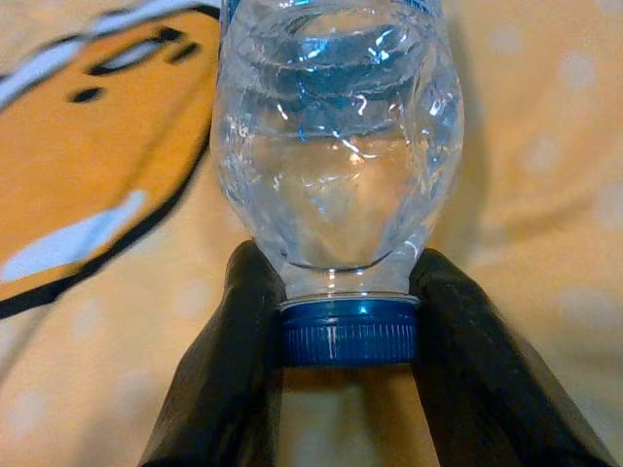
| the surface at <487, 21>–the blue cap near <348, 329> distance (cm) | 11 |
